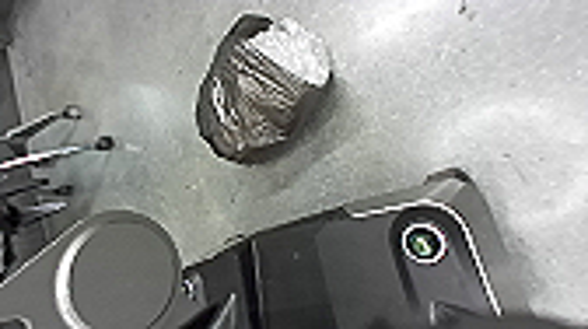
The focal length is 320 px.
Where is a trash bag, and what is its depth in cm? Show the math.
Pixel: (260, 92)
Opposite edges: (212, 68), (314, 115)
Size in the image = √((314 - 212)² + (115 - 68)²) = 112 px
Actual size ≈ 24.7 cm
Distance = focal length × actual size / size in the image = 320 × 24.7 / 112 = 70.6 cm
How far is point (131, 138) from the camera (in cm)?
133.6
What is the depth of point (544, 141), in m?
0.563
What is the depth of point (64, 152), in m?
1.327
